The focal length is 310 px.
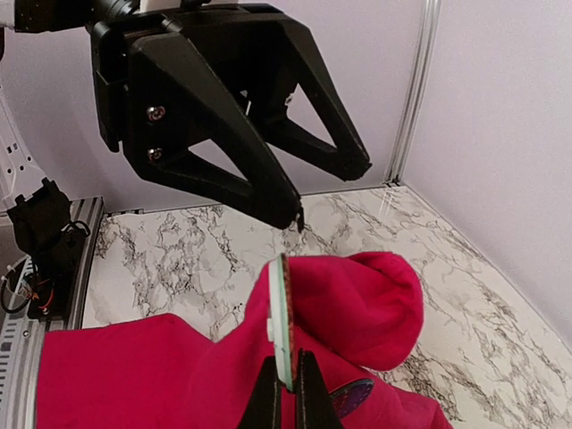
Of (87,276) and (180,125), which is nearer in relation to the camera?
(180,125)

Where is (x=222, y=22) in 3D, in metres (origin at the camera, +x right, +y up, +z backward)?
(-0.023, 0.077, -0.107)

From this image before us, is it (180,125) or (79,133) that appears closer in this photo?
(180,125)

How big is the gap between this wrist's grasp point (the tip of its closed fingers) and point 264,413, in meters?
0.033

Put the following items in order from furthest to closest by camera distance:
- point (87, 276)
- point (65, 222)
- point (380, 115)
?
point (380, 115), point (87, 276), point (65, 222)

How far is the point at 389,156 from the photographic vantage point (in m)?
0.789

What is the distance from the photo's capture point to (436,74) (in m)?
0.619

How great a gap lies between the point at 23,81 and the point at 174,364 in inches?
22.53

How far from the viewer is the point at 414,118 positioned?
2.345ft

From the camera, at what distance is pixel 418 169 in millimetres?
731

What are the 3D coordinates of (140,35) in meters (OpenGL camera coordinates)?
(-0.054, 0.069, -0.098)

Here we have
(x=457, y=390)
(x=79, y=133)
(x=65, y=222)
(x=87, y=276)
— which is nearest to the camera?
(x=457, y=390)

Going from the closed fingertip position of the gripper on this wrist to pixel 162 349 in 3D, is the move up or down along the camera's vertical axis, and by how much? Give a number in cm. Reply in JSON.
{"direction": "down", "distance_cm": 11.2}

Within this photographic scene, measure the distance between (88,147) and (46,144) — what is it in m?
0.097

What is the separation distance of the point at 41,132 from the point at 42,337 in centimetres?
40.4

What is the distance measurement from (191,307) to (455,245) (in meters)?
0.502

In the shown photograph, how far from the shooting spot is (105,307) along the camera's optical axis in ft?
1.199

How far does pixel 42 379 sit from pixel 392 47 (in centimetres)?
88.0

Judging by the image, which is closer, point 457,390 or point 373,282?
point 373,282

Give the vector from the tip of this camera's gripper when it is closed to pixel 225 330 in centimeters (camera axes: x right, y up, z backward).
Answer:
(-6.8, -9.8, -27.4)

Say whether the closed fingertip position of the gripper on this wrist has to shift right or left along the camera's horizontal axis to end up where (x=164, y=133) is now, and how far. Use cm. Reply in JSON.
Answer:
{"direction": "left", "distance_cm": 4.9}

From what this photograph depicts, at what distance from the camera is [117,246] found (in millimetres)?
473

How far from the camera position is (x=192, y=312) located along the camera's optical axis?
15.12 inches

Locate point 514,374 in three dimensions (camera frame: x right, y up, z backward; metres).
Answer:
(0.336, -0.231, -0.307)

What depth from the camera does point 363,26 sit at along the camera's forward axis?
56.7 cm

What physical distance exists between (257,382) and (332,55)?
0.648 meters

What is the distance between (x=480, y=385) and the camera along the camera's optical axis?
0.984ft
